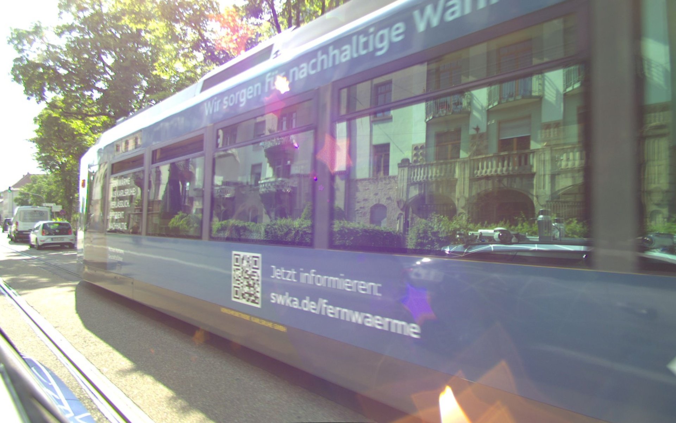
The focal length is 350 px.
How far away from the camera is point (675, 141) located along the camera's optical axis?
140cm

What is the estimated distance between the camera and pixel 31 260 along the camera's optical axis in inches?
527

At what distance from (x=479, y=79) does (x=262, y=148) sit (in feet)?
17.0

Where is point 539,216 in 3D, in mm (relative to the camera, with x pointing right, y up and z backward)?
(2264, -65, -3843)

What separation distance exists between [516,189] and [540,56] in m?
1.80

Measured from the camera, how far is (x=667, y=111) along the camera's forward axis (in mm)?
1512

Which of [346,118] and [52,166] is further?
[52,166]

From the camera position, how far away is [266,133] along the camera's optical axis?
10.4 feet

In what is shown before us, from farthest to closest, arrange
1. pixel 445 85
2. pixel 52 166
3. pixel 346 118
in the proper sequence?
pixel 52 166 → pixel 346 118 → pixel 445 85

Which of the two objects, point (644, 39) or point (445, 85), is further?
point (445, 85)

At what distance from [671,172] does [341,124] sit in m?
1.88

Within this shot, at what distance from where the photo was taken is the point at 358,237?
509 centimetres

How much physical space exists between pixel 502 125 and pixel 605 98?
949 millimetres

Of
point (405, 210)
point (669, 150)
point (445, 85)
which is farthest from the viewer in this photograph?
point (405, 210)

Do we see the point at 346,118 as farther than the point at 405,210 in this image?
Yes

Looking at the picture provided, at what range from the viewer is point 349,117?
2.64 metres

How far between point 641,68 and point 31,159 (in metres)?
48.7

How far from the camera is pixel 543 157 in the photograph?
3841 mm

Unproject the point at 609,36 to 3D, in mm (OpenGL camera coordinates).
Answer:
(1244, 755, -1576)

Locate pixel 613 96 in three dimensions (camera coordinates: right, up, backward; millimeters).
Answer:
(2659, 1041, -3322)

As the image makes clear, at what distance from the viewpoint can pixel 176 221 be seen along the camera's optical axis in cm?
504

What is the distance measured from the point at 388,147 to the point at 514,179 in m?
2.22

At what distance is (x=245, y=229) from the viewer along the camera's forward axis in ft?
11.3
